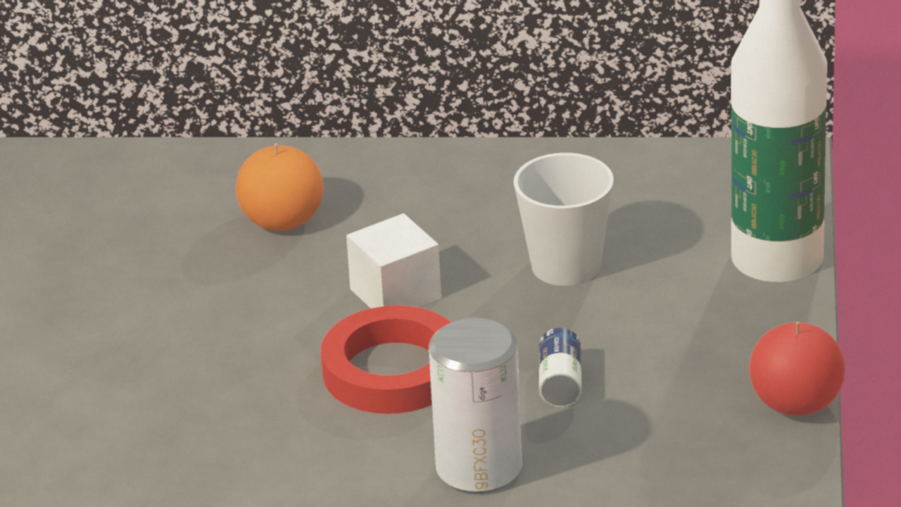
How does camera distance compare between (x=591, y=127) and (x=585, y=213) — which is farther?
(x=591, y=127)

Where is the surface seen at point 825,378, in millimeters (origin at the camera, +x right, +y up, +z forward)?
(287, -96, 2731)

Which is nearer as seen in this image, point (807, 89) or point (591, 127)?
point (807, 89)

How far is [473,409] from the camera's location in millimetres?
2658

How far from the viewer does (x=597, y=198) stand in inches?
113.32

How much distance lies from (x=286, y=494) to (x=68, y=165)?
20.30 inches

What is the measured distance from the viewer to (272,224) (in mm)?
2984

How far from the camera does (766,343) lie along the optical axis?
2746 mm

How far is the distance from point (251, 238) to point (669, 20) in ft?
1.92

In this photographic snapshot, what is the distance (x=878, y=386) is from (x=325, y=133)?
0.76 m

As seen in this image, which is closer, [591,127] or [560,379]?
[560,379]

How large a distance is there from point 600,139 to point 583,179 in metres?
0.17

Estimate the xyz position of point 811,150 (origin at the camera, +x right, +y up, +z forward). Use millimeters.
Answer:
(289, 83, 2856)

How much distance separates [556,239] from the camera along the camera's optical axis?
2893mm

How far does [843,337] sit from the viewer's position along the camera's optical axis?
13.055 feet

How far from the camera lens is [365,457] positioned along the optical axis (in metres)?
2.75

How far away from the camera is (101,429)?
2.79 meters
